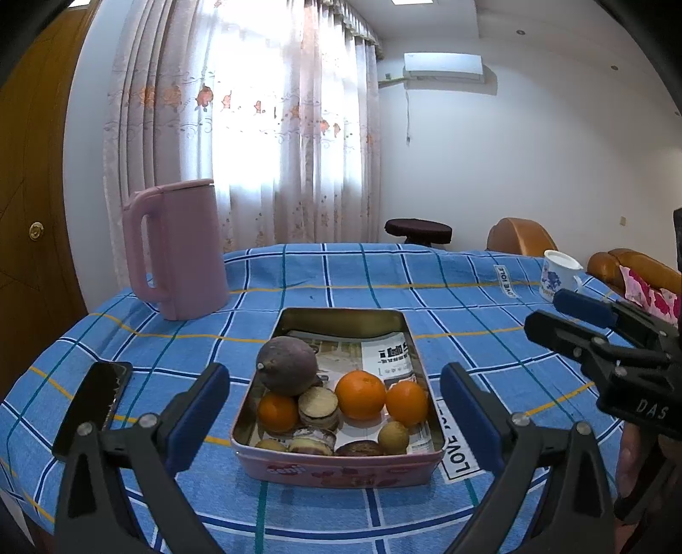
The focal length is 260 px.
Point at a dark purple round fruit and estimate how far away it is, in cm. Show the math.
Pixel: (288, 360)
Opposite edges: (256, 365), (318, 367)
Span in pixels = sqrt((318 - 256)^2 + (367 - 365)^2) = 62 px
Real span: about 4.9 cm
Distance = focal length * real span / span in pixels = 260 * 4.9 / 62 = 20.5 cm
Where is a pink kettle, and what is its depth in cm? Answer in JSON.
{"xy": [179, 251], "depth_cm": 33.5}
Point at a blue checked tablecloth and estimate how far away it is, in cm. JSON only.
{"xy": [447, 298], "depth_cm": 43.9}
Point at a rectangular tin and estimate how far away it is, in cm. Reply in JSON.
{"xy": [336, 467], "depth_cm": 13.9}
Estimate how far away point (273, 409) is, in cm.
18.8
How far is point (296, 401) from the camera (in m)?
0.201
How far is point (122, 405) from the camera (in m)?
0.192
